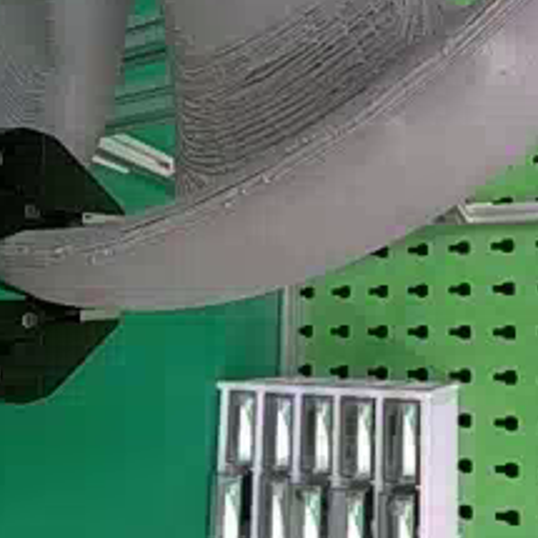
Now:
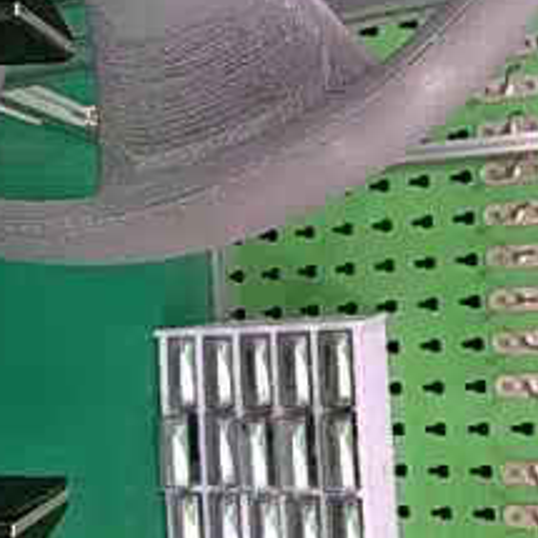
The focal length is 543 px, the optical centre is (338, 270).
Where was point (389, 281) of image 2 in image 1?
[463, 349]
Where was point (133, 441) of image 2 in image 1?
[185, 495]
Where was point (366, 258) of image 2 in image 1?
[440, 323]
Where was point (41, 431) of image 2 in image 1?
[93, 478]
